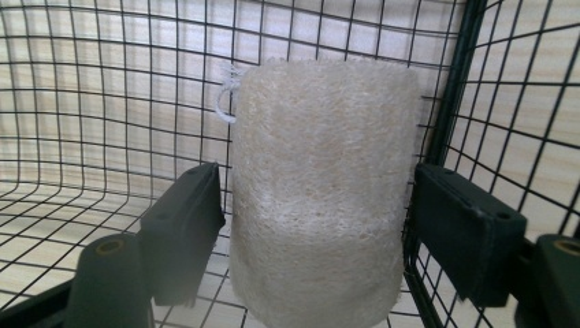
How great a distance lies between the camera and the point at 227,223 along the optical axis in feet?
0.52

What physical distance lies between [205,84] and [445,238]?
0.380 feet

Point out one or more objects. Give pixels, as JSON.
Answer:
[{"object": "pale loofah sponge", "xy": [322, 198]}]

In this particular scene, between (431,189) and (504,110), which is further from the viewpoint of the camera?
(504,110)

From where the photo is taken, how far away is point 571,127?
0.406ft

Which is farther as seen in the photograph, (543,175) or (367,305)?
(543,175)

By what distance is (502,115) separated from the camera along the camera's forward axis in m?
0.13

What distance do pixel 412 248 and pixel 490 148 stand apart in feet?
0.19

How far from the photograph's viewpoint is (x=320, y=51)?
12.8 cm

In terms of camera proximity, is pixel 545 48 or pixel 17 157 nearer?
pixel 545 48

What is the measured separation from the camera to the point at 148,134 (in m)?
0.15

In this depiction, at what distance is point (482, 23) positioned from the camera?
118 millimetres

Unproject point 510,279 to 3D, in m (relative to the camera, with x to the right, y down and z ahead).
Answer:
(0.049, 0.026, 0.065)

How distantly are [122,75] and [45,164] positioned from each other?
7.2cm

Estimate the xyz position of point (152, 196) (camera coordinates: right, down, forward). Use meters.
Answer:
(-0.074, 0.017, 0.159)

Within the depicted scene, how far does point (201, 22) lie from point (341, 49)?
0.205 feet

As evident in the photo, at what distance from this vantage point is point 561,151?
127mm

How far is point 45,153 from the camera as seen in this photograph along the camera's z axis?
6.37 inches
